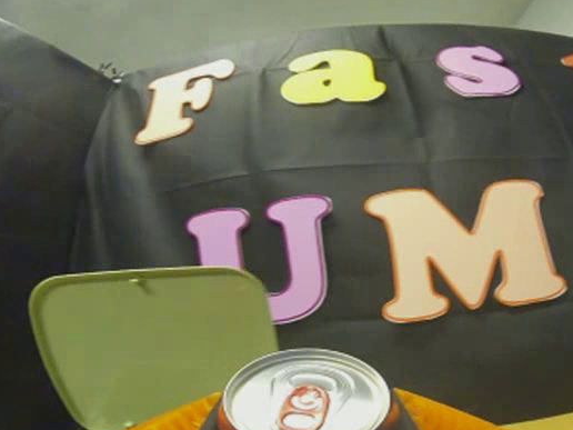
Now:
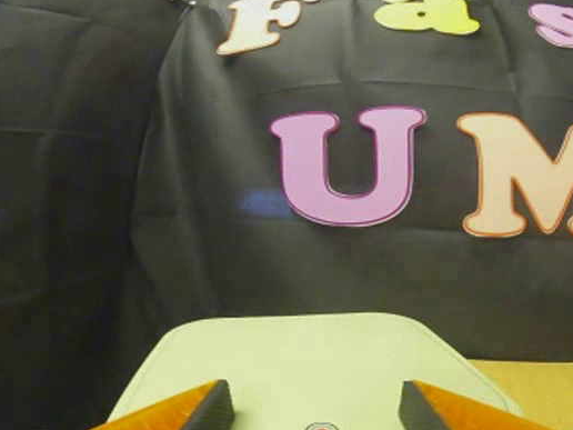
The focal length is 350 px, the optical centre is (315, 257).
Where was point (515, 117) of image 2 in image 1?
[425, 189]
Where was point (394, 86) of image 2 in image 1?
[300, 172]
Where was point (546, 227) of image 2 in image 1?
[472, 302]
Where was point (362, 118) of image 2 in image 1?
[270, 212]
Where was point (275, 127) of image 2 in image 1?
[191, 225]
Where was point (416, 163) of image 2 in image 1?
[328, 256]
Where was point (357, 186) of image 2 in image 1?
[273, 283]
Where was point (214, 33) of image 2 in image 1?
[135, 119]
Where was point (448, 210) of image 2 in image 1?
[366, 299]
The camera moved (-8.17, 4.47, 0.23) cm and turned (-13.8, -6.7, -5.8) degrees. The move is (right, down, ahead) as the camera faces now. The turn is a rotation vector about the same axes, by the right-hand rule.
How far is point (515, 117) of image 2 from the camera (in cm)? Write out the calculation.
Match in image 1: (425, 189)
Lens distortion: too large to triangulate
Depth ~ 52.7 cm
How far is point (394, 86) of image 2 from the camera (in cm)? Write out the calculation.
Match in image 1: (300, 172)
Lens distortion: too large to triangulate
Depth ~ 60.1 cm
